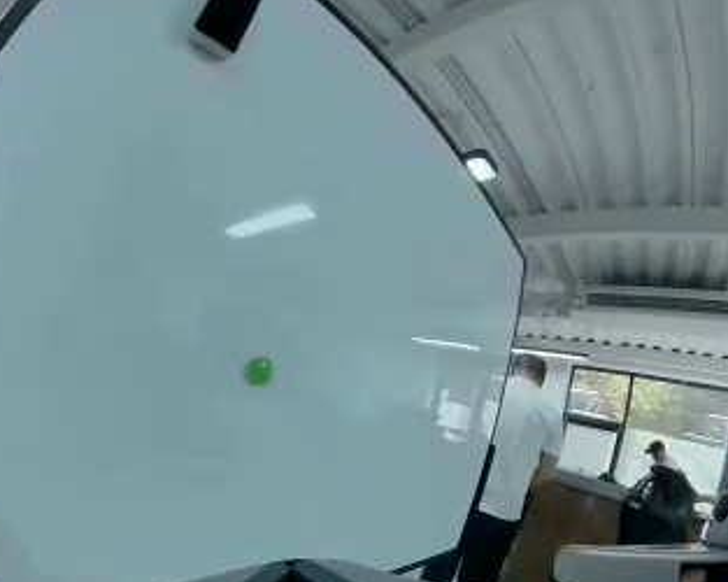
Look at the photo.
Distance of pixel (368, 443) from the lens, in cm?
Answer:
About 52.7 cm.
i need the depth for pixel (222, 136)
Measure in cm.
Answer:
About 36.2 cm.
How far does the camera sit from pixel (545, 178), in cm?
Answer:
About 261.8 cm.
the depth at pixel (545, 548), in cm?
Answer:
About 173.2 cm.
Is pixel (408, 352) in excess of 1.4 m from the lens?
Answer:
No.
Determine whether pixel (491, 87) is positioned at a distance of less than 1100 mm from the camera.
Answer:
No.
